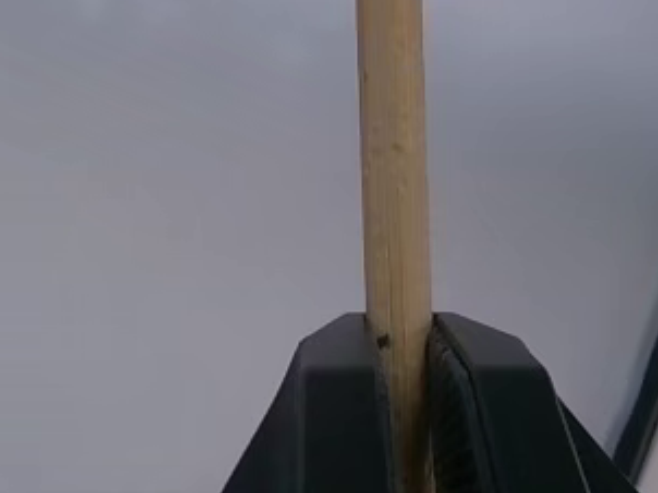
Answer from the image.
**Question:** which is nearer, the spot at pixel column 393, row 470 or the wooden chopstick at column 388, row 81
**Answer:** The spot at pixel column 393, row 470

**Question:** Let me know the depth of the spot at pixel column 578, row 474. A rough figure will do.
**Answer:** 7 cm

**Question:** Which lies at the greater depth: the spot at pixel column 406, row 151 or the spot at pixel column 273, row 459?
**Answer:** The spot at pixel column 406, row 151

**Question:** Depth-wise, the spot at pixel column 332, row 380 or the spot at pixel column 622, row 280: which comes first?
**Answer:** The spot at pixel column 332, row 380

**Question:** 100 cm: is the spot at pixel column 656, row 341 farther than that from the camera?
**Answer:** No

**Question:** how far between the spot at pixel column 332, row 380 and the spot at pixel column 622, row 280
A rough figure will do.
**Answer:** 79 cm

